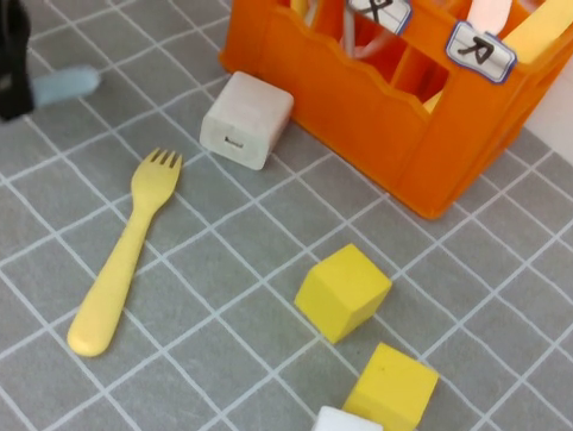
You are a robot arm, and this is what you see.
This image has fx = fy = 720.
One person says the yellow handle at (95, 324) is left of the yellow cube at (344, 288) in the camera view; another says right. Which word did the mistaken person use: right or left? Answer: right
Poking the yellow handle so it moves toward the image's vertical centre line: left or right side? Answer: left
